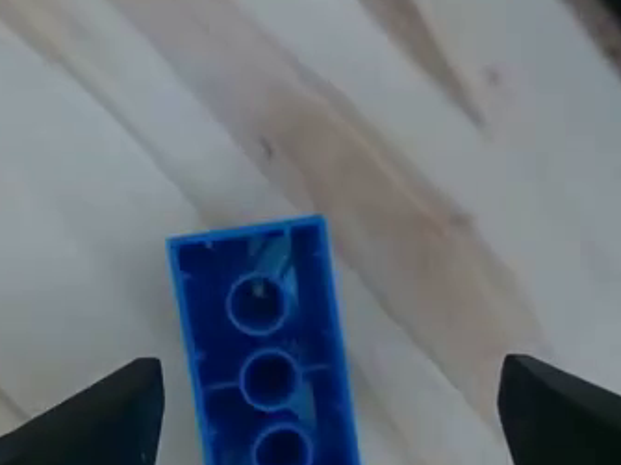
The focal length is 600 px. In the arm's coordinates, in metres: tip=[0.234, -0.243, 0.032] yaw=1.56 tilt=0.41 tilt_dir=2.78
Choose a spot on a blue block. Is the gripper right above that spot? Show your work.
Blue block: pixel (267, 380)
Spot straight below the gripper: (317, 373)
Offset right in the picture ≈ -0.010 m
Offset up in the picture ≈ -0.001 m
Picture right, in the arm's axes = (cos(yaw), sin(yaw)) = (cos(1.56), sin(1.56)) = (0.011, 1.000)
Picture up, in the arm's axes = (-sin(yaw), cos(yaw)) = (-1.000, 0.011)
Move = offset right × picture right + offset up × picture up = -0.010 × (0.011, 1.000) + (-0.001) × (-1.000, 0.011) = (0.001, -0.010) m
Target = tip + move = (0.234, -0.243) + (0.001, -0.010) = (0.235, -0.253) m
Distance to move = √(0.001² + (-0.010)²) = 0.010 m
Lined up (within 0.02 m)? 0.010 < 0.02, so yes
